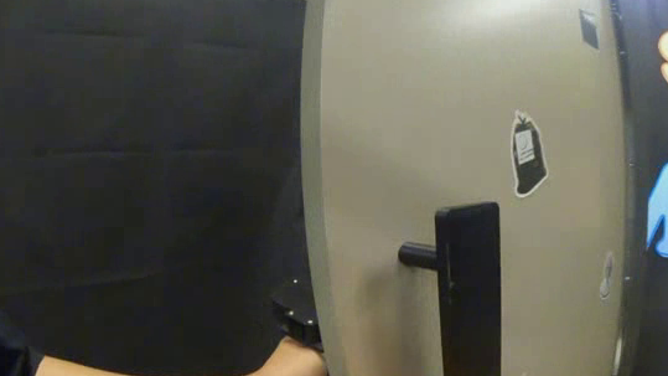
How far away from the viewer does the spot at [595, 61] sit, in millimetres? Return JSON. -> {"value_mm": 283}
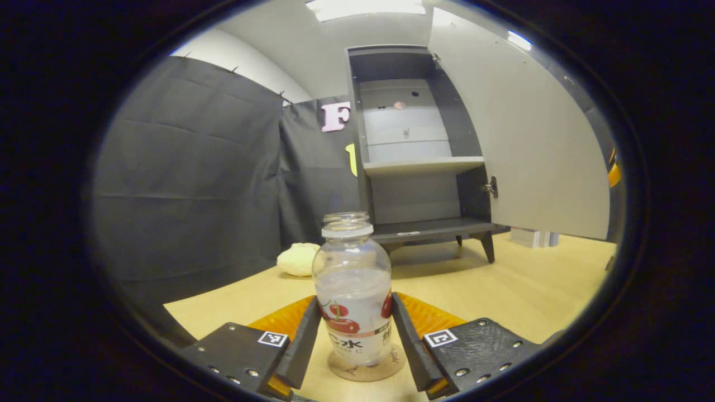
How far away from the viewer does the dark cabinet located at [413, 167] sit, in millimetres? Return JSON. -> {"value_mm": 480}
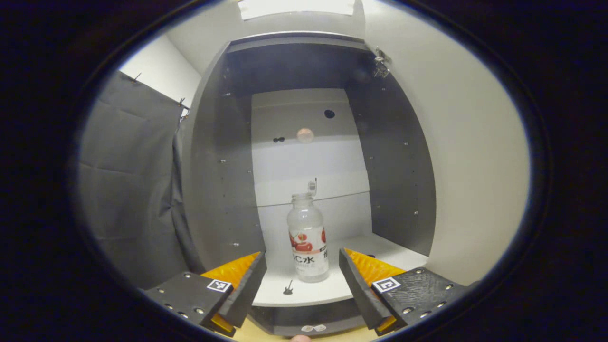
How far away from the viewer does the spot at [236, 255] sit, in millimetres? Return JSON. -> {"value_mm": 224}
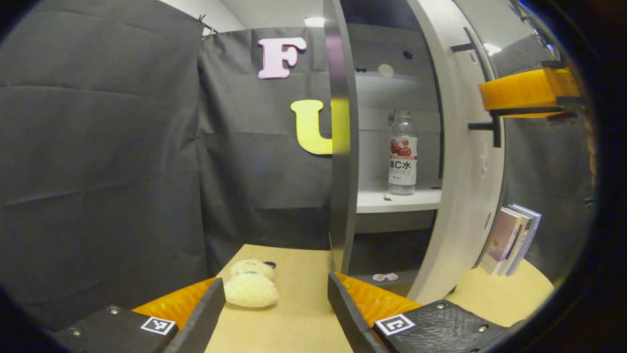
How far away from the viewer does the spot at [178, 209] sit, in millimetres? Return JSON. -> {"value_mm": 812}
